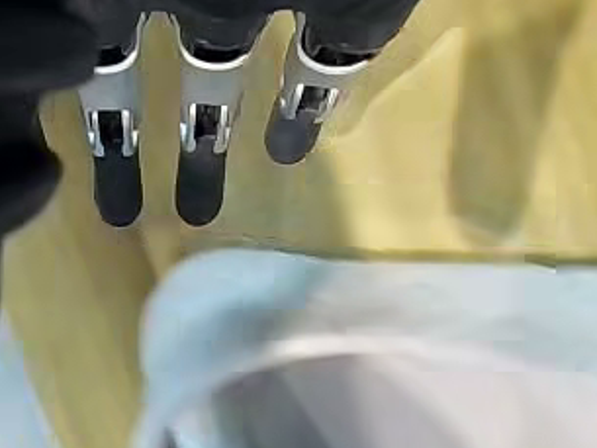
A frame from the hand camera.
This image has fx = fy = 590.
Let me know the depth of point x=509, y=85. 12.8 cm
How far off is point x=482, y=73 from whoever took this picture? 13.1 cm
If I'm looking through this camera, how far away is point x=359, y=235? 17.3 cm
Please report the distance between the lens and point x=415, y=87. 14.1 cm
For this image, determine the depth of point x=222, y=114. 13.5 cm
